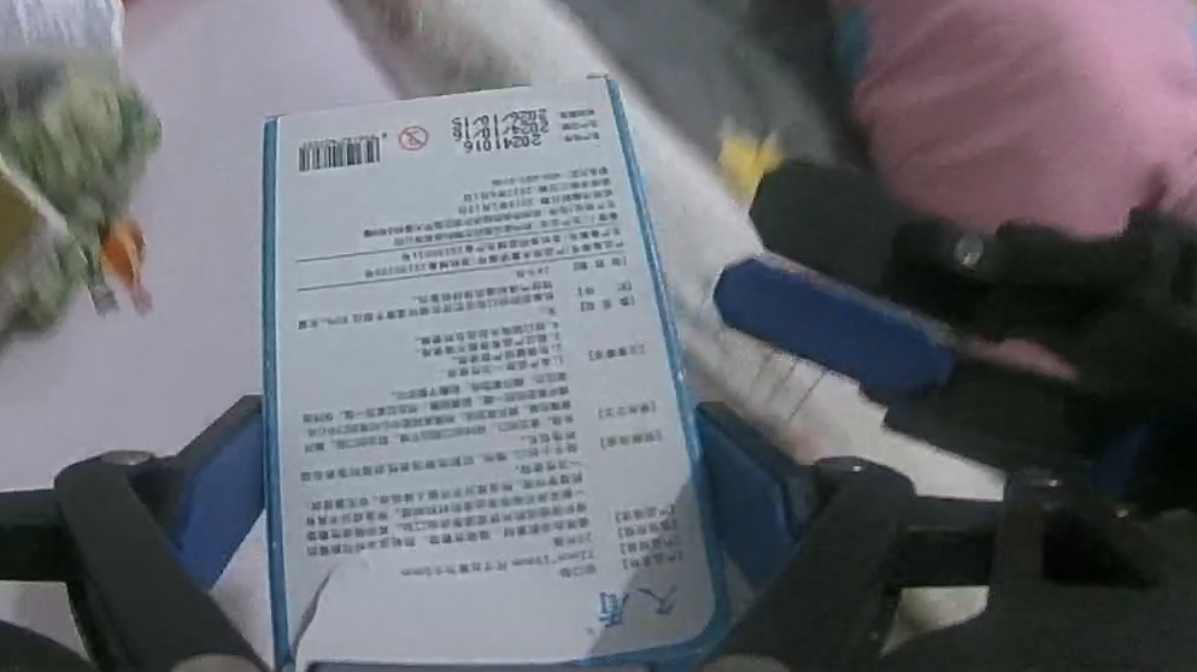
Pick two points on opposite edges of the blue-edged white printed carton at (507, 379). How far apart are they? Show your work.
Real size: about 6.1 cm
Opposite edges: (266, 404), (676, 363)
Size in pixels = sqrt((676 - 266)^2 + (404 - 363)^2) = 412 px
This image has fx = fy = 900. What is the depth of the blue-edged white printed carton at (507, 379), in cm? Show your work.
Depth = focal length * real size / size in pixels = 900 * 6.1 / 412 = 13.3 cm
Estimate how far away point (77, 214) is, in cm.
28.7
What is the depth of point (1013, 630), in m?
0.060
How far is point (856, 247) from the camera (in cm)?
14.7
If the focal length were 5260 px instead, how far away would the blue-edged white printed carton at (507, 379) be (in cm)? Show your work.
Depth = focal length * real size / size in pixels = 5260 * 6.1 / 412 = 77.9 cm
